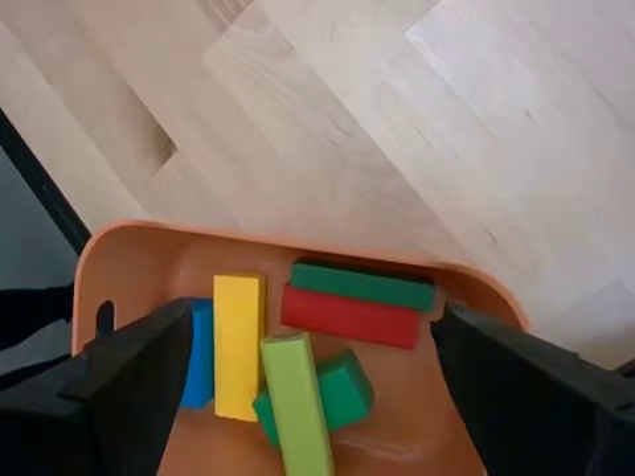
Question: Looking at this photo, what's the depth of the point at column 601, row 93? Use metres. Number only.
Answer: 0.220

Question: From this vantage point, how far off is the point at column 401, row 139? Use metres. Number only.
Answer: 0.241

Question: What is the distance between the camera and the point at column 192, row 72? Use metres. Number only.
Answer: 0.262

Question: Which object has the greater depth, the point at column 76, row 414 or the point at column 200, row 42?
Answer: point at column 200, row 42

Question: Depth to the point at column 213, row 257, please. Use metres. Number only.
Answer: 0.268

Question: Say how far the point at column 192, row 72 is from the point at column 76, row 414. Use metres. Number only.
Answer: 0.251

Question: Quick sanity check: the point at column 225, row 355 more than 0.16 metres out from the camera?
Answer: Yes

